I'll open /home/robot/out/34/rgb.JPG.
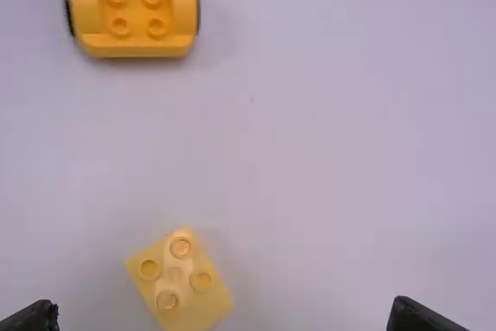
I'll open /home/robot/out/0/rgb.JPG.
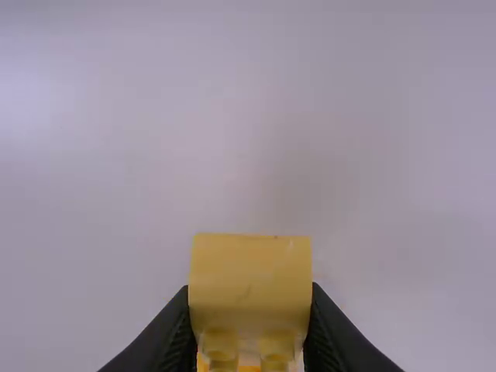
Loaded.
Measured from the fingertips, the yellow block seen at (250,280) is 0.020 m away.
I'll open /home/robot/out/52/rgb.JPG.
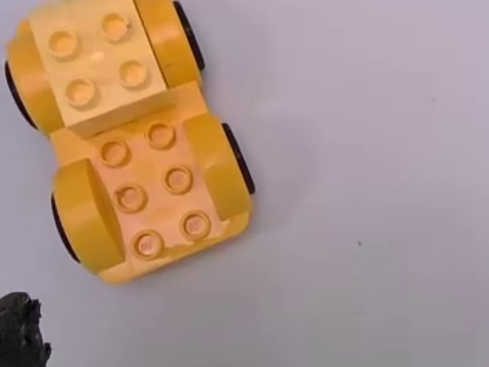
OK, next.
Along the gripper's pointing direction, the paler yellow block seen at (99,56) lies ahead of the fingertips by 0.084 m.
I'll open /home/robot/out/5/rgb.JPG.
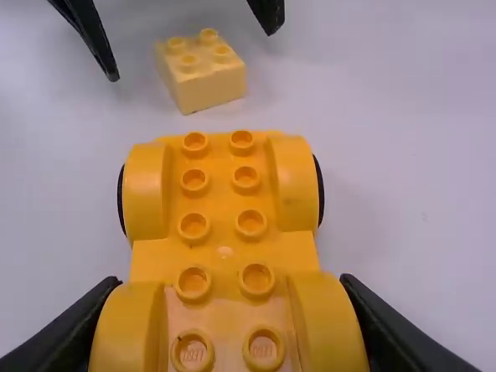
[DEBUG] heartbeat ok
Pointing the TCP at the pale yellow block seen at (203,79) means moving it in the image up.
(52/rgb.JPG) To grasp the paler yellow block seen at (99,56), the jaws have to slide left.
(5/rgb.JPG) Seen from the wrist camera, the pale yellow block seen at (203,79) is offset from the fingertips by 0.012 m to the left.
